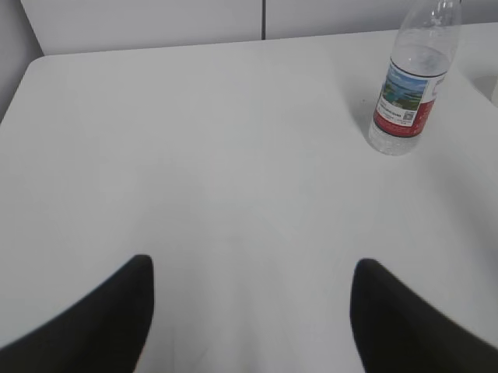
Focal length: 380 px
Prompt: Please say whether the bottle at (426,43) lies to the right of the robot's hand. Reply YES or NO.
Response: YES

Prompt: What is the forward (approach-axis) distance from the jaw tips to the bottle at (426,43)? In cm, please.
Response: 31.8 cm

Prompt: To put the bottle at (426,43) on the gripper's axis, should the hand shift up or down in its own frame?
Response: up

